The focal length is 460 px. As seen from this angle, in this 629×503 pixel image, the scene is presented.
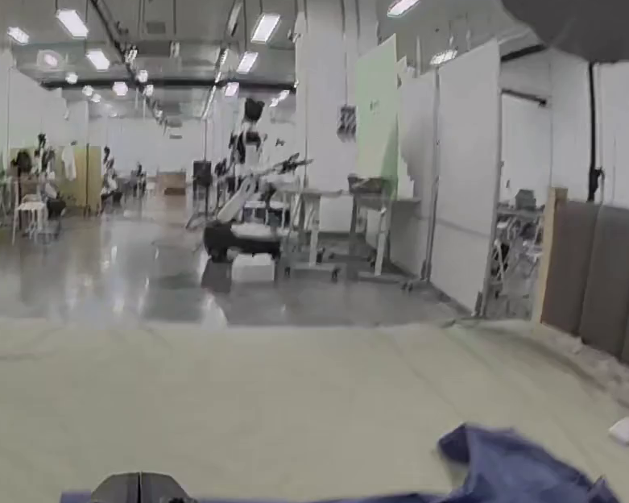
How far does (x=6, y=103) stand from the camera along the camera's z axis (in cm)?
574.2

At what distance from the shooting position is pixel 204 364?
2.596 feet

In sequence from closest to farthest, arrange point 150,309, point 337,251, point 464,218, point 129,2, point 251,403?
point 251,403, point 150,309, point 464,218, point 337,251, point 129,2

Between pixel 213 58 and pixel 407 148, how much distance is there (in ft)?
15.019

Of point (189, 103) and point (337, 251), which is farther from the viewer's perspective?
point (189, 103)

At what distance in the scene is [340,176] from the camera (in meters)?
6.016

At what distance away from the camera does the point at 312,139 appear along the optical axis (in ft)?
19.628

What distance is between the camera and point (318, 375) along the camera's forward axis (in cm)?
81.1

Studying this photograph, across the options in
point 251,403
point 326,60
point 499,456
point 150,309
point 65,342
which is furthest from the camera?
point 326,60

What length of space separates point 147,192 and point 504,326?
21.132ft

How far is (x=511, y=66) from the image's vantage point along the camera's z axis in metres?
8.290

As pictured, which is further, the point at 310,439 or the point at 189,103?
the point at 189,103

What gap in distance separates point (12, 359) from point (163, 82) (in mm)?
6990

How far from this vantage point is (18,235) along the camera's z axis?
15.426ft

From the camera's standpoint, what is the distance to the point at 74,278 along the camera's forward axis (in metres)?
3.292

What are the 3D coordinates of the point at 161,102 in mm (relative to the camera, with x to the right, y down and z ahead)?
(-2351, -2465, 6919)

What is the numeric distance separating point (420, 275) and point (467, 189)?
3.255 feet

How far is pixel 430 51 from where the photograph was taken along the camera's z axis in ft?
24.267

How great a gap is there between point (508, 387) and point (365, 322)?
2.036 metres

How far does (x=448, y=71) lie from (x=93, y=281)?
320.7 cm

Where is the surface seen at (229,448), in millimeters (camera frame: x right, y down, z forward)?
(-95, 248, 537)

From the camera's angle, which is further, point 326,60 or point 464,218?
point 326,60

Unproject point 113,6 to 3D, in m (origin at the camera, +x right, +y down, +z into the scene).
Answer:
(-3.093, -4.335, 6.665)
